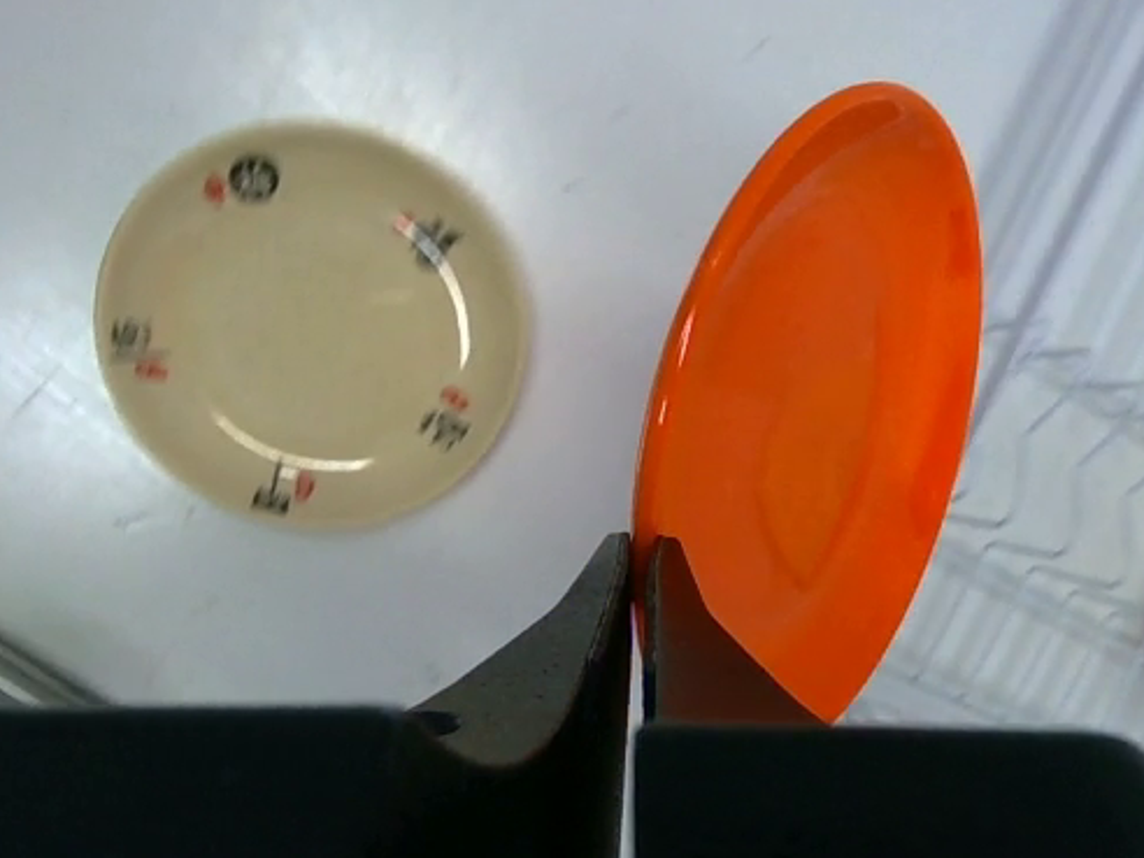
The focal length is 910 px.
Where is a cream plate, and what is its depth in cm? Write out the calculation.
Position in the image: (312, 317)
Edges: (96, 325), (526, 325)
Size in pixels = 526 − 96 = 430 px
True size ≈ 15.5 cm
Distance = focal length × true size / size in pixels = 910 × 15.5 / 430 = 32.8 cm
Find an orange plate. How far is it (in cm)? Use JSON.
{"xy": [803, 445], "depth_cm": 20.9}
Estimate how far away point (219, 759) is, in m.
0.033
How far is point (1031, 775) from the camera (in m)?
0.032
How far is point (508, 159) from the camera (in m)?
0.368
